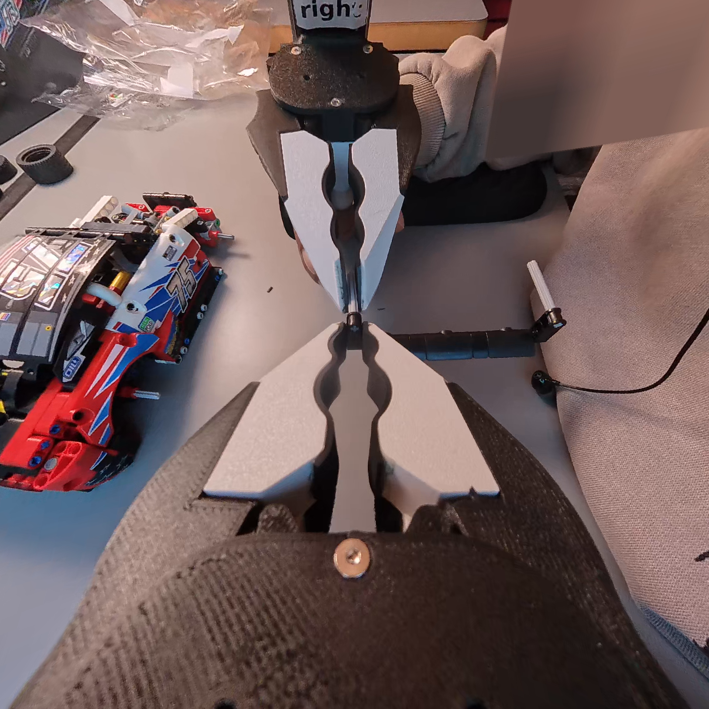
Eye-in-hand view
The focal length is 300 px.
What depth would a depth sensor at the camera report for the point at column 187, row 121?
=> Close to 402 millimetres.
Tell me the distance between the point at column 187, row 121 and the point at column 141, row 0.
=> Estimated: 226 millimetres.
depth from camera for the point at column 131, row 303
=> 194 millimetres from the camera.
Is the point at column 633, row 345 further away from the camera than the point at column 695, row 312?
=> yes
